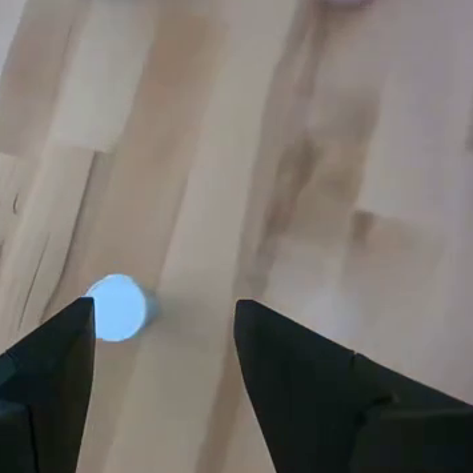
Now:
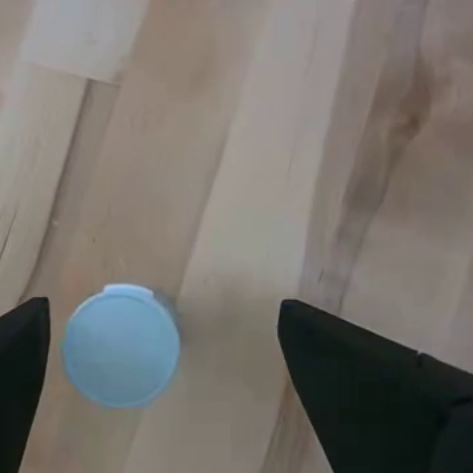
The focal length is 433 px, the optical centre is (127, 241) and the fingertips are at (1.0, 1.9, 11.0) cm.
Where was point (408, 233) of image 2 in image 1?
[304, 247]
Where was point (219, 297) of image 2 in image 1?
[183, 292]
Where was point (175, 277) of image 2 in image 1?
[153, 280]
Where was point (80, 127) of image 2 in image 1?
[90, 182]
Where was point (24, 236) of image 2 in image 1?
[53, 256]
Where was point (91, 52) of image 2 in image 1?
[96, 133]
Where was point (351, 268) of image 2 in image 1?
[268, 271]
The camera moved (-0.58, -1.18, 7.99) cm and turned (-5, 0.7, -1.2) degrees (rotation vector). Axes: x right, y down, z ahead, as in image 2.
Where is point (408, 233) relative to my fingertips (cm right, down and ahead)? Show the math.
In image 1: (304, 247)
Lens distortion: small
With the camera's turn undone = (304, 247) rotated by (5, -0.7, 1.2) degrees = (298, 213)
Disparity in x = 298 - 408 = -110 px
Pixels from centre = 298 - 127 = 171 px
Depth = (focal length · move right - pixels from centre · move ahead) / disparity = (433 · (-0.58) - 171 · 7.99) / (-110) = (-251.14 - 1366.29) / (-110) = -1617.43 / (-110) = 14.7 cm
Right of the camera = (x - centre x) · depth / focal length = (408 - 127) · 14.7 / 433 = 9.5 cm
Down from the camera = (y - centre y) · depth / focal length = (233 - 241) · 14.7 / 433 = -0.3 cm
From the fingertips = (right, down, depth) - fingertips = (9.5, -0.3, 14.7) - (1.0, 1.9, 11.0) = (8.5, -2.2, 3.7) cm
Would the fingertips close on that exact spot? no
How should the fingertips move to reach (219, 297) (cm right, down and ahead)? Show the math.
In image 1: (183, 292)
Lens distortion: small
With the camera's turn undone = (183, 292) rotated by (5, -0.7, 1.2) degrees = (177, 255)
Disparity in x = 177 - 219 = -42 px
Pixels from centre = 177 - 127 = 50 px
Depth = (focal length · move right - pixels from centre · move ahead) / disparity = (433 · (-0.58) - 50 · 7.99) / (-42) = (-251.14 - 399.5) / (-42) = -650.64 / (-42) = 15.5 cm
Right of the camera = (x - centre x) · depth / focal length = (219 - 127) · 15.5 / 433 = 3.3 cm
Down from the camera = (y - centre y) · depth / focal length = (297 - 241) · 15.5 / 433 = 2.0 cm
From the fingertips = (right, down, depth) - fingertips = (3.3, 2.0, 15.5) - (1.0, 1.9, 11.0) = (2.3, 0.1, 4.5) cm
Would the fingertips close on that exact spot? no
